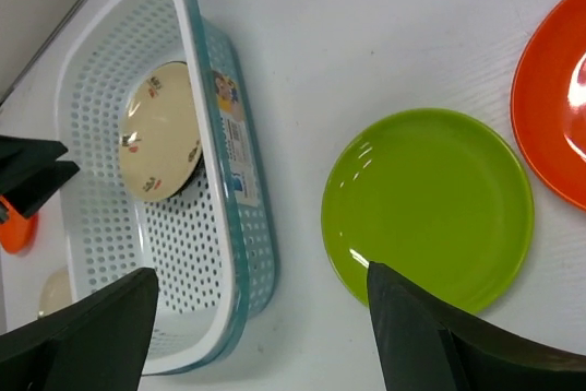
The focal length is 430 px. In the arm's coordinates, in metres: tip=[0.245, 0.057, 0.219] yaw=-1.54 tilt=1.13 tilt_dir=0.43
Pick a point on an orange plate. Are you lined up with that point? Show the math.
Orange plate: pixel (566, 105)
Where the gripper would land if lowered straight down: (451, 267)
Offset right in the picture ≈ 0.075 m
Offset up in the picture ≈ 0.094 m
Picture right, in the arm's axes = (cos(yaw), sin(yaw)) = (cos(-1.54), sin(-1.54)) = (0.031, -1.000)
Picture up, in the arm's axes = (-sin(yaw), cos(yaw)) = (1.000, 0.031)
Move = offset right × picture right + offset up × picture up = 0.075 × (0.031, -1.000) + 0.094 × (1.000, 0.031) = (0.096, -0.072) m
Goal = tip + move = (0.245, 0.057) + (0.096, -0.072) = (0.341, -0.015) m
Distance to move = √(0.096² + (-0.072)²) = 0.120 m
Lined up (within 0.02 m)? 0.120 ≥ 0.02, so no
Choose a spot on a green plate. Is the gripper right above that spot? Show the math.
Green plate: pixel (429, 193)
Where the gripper would land if lowered straight down: (451, 267)
Offset right in the picture ≈ -0.011 m
Offset up in the picture ≈ 0.051 m
Picture right, in the arm's axes = (cos(yaw), sin(yaw)) = (cos(-1.54), sin(-1.54)) = (0.031, -1.000)
Picture up, in the arm's axes = (-sin(yaw), cos(yaw)) = (1.000, 0.031)
Move = offset right × picture right + offset up × picture up = -0.011 × (0.031, -1.000) + 0.051 × (1.000, 0.031) = (0.051, 0.013) m
Goal = tip + move = (0.245, 0.057) + (0.051, 0.013) = (0.296, 0.070) m
Distance to move = √(0.051² + 0.013²) = 0.053 m
Lined up (within 0.02 m)? 0.053 ≥ 0.02, so no
